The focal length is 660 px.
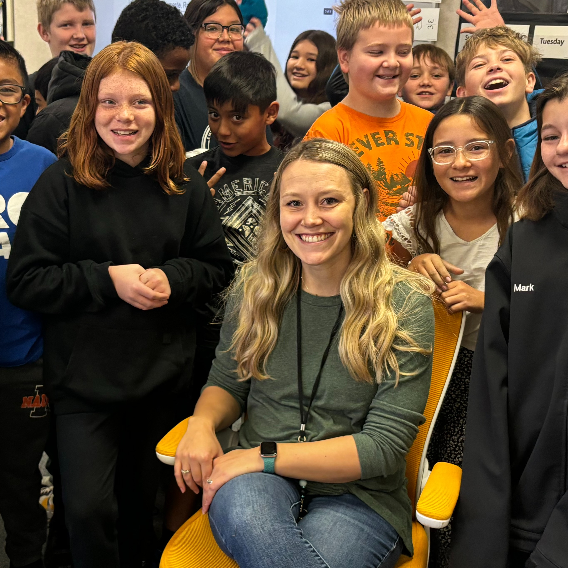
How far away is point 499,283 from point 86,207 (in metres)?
1.04

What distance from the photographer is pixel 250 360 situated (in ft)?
5.32

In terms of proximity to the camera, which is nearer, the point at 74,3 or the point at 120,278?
the point at 120,278

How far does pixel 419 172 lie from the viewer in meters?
1.85

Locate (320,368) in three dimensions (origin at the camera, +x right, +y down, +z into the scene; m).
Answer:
(0.09, 0.20, 1.56)

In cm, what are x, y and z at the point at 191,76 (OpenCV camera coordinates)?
(-39, -88, 280)

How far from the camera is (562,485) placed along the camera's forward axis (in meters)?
1.36

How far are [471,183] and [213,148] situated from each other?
925mm

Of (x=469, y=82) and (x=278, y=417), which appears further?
(x=469, y=82)

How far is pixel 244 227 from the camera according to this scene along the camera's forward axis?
2048mm

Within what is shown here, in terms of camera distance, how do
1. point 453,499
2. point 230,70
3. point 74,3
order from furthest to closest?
1. point 74,3
2. point 230,70
3. point 453,499

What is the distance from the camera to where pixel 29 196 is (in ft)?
5.58

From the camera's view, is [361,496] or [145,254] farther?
[145,254]

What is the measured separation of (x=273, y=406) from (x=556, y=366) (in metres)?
0.65

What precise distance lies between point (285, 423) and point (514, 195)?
2.84ft

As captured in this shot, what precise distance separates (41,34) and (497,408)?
2.82m

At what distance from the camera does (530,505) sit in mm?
1406

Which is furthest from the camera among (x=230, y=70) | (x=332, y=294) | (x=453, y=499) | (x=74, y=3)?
(x=74, y=3)

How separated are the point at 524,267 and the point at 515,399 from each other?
288mm

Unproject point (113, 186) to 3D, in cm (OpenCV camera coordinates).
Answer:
(-45, -26, 175)

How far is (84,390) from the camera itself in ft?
5.58

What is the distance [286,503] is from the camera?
4.70 feet

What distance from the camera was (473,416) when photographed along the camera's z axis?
4.84ft
